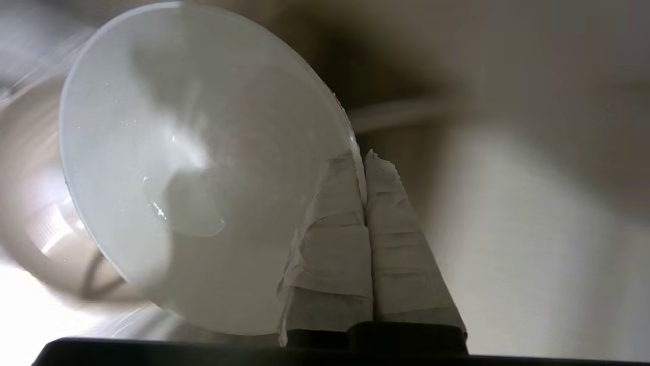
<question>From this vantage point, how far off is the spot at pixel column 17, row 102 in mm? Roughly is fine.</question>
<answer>268</answer>
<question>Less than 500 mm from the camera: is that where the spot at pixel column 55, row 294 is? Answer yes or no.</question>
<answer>yes</answer>
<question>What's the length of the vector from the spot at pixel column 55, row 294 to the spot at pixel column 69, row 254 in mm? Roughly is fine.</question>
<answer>34</answer>
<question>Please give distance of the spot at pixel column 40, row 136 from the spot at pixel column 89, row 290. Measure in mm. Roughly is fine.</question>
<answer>140</answer>
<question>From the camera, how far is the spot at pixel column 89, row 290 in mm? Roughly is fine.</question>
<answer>293</answer>
